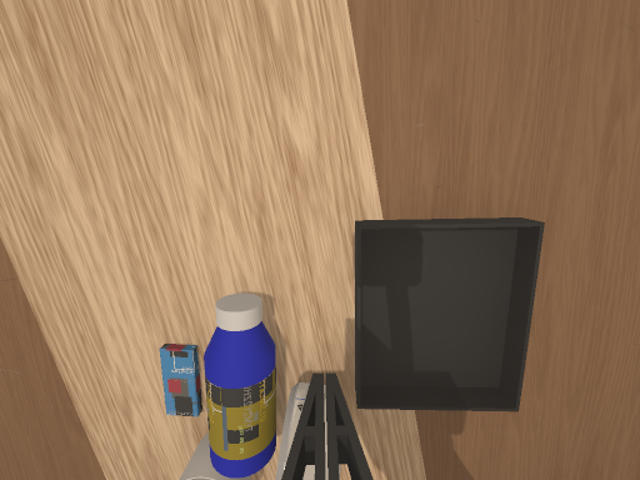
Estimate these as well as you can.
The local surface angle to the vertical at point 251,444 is 59 degrees.
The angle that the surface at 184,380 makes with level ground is 0 degrees.
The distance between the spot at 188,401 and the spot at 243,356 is 9.4 cm.
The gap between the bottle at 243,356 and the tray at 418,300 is 5.7 cm.
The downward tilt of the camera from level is 78 degrees.
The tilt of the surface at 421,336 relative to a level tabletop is 0 degrees.
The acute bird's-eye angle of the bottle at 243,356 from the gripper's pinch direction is 87 degrees.
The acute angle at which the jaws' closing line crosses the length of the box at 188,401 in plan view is 87 degrees.
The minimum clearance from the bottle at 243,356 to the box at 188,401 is 2.1 cm.
